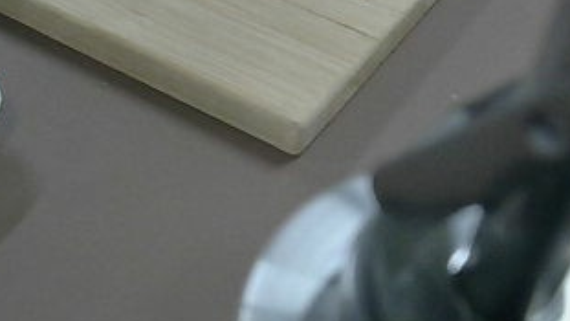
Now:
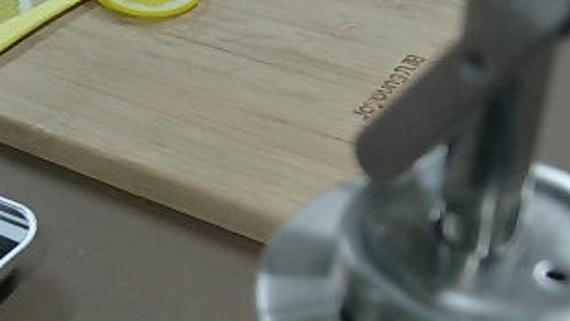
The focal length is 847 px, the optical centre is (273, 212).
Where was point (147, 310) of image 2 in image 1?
[116, 198]
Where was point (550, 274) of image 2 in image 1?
moved
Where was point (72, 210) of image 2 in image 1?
[42, 78]
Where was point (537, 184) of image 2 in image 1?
moved
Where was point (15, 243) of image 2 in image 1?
out of view
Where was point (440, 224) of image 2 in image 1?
moved
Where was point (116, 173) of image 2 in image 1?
[90, 42]
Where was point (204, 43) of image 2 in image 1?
out of view
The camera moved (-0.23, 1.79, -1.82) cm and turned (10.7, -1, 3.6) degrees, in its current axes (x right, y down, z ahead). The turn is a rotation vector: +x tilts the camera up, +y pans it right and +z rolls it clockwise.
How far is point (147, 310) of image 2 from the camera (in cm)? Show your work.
Same point in image 1: (116, 198)
Lens distortion: small
Corrected for the turn = (116, 198) rotated by (-10.7, 1, -3.6) degrees = (133, 367)
Shift in y = 367 − 310 = 57 px
Pixels from centre = 367 − 212 = 155 px
Depth = (focal length × move down − pixels from centre × move ahead) ÷ shift = (847 × 1.79 − 155 × (-1.82)) ÷ 57 = (1516.13 − (-282.1)) ÷ 57 = 1798.23 ÷ 57 = 31.5 cm
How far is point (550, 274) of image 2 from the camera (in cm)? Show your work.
Same point in image 1: it moved, so can't triangulate
Estimated depth ≈ 16.2 cm
